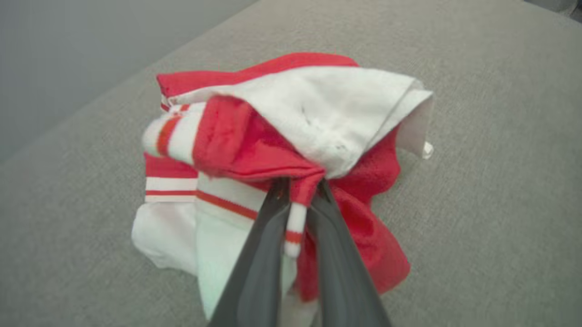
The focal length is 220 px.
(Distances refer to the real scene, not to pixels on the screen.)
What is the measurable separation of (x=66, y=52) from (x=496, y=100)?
1.965ft

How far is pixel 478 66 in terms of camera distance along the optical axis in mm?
229

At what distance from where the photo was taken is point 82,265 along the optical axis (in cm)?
13.0

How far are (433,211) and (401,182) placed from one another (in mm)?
27

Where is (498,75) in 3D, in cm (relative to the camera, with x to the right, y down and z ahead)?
(21.9, -8.4, 22.4)

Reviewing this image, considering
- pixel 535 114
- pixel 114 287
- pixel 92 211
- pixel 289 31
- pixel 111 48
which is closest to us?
pixel 114 287

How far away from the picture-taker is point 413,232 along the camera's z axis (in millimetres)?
140

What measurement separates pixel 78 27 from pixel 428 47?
0.516m

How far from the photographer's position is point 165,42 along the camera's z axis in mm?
441

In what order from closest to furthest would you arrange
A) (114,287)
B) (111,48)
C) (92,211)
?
1. (114,287)
2. (92,211)
3. (111,48)

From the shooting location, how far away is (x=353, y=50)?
245 mm

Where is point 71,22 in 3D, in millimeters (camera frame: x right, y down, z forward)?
(-345, -211, 330)

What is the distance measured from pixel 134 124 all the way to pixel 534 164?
0.340 metres

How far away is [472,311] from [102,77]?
592 millimetres

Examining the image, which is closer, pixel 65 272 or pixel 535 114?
pixel 65 272

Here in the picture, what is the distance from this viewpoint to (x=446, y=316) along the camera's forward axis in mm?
118

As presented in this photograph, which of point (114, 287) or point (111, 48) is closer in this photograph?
point (114, 287)

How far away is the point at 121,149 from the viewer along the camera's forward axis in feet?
0.591

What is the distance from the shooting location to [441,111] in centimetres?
19.4

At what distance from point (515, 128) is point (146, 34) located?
56.1 cm

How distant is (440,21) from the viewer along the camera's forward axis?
0.281 m

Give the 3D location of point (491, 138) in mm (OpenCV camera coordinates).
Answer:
(169, -14, 180)
